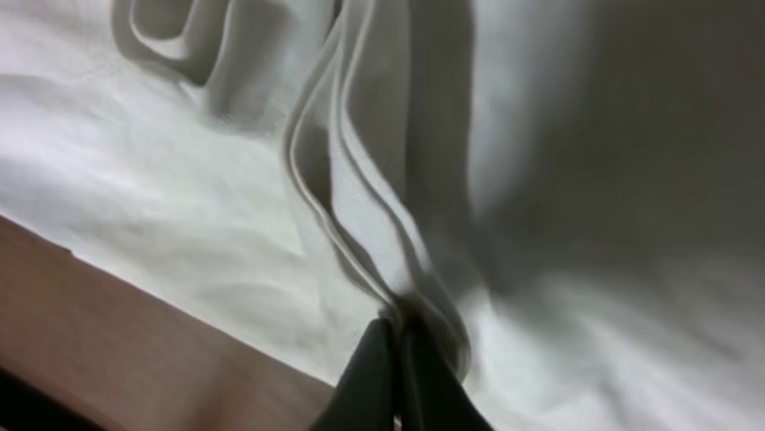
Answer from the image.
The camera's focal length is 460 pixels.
Input: The cloth @ [495, 131] is the target. How far do I shift sideways and vertically to align in centimeters? Answer in a sentence.
Output: The alignment correction needed for the cloth @ [495, 131] in the end effector's frame is 2.3 cm right and 3.8 cm up.
Input: What is the projected distance from the fingertips to the cloth @ [495, 131] along the approach direction in centimeters? Answer in a sentence.
Output: Along where the gripper points, the separation between its tips and the cloth @ [495, 131] is 3.0 cm.
